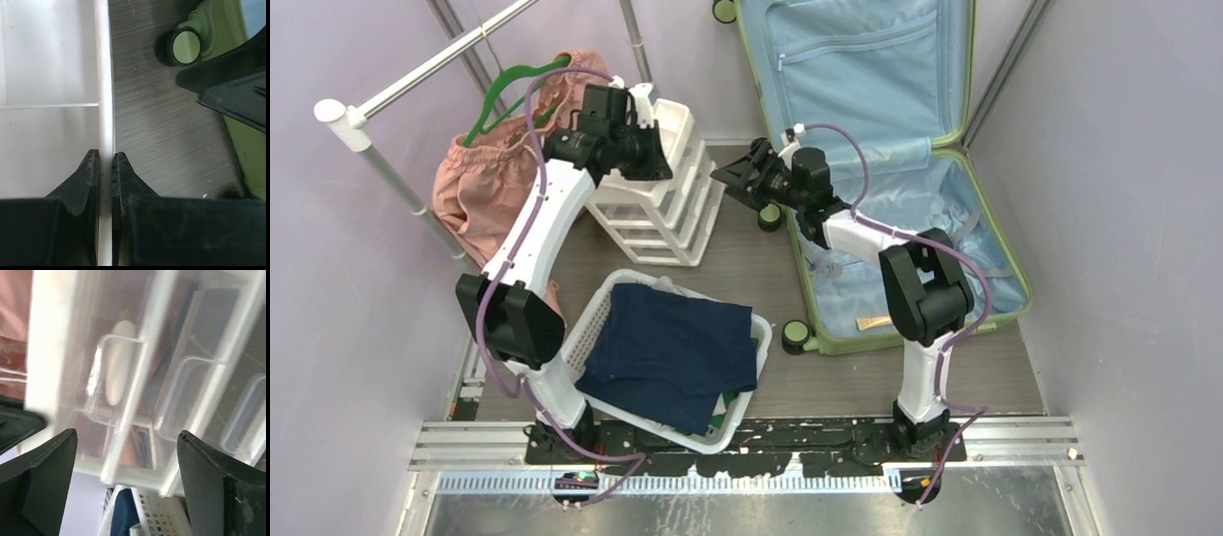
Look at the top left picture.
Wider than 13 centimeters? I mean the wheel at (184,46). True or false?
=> False.
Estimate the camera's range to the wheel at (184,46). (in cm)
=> 37.4 centimeters.
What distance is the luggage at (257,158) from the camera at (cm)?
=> 39.8 centimeters.
